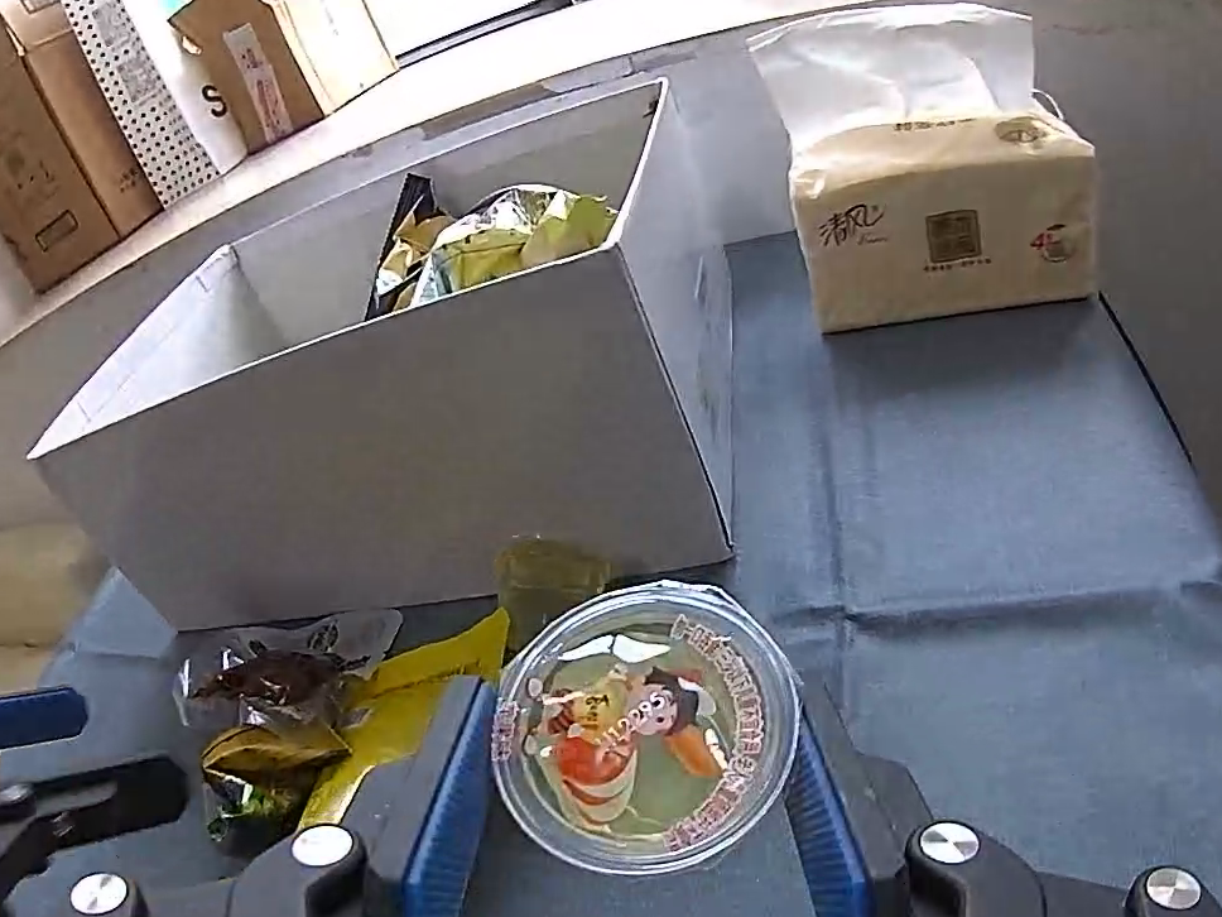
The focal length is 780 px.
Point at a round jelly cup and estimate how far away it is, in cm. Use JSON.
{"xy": [694, 715], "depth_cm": 10.8}
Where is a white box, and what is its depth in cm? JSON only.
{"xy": [266, 459], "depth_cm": 25.2}
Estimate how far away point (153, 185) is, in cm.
76.1
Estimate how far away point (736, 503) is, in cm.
28.4
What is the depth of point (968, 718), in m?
0.192
